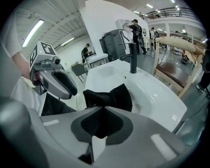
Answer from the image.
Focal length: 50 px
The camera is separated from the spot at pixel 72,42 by 2867 mm.
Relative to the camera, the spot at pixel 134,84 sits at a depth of 252 mm.
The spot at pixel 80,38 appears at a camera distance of 2956 mm.
